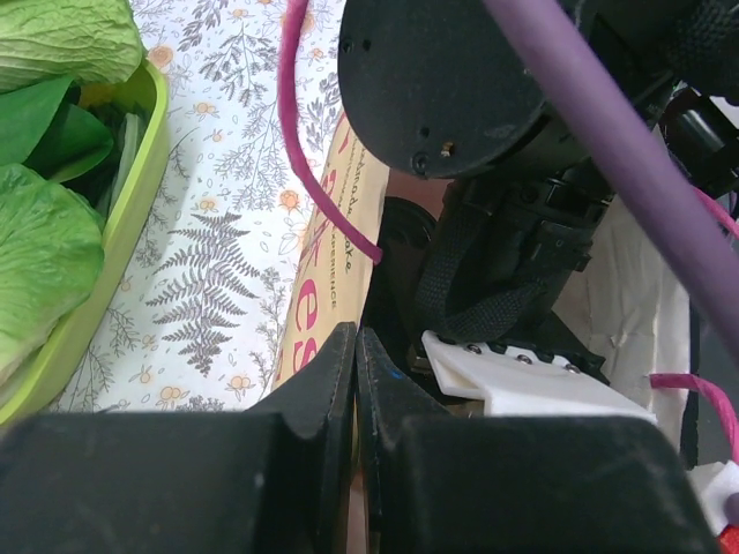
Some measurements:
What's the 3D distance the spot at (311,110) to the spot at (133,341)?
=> 293 millimetres
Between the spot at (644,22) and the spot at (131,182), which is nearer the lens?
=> the spot at (644,22)
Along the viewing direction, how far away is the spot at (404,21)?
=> 104 millimetres
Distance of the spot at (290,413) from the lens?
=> 77 millimetres
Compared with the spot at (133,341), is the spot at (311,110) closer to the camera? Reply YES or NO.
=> NO
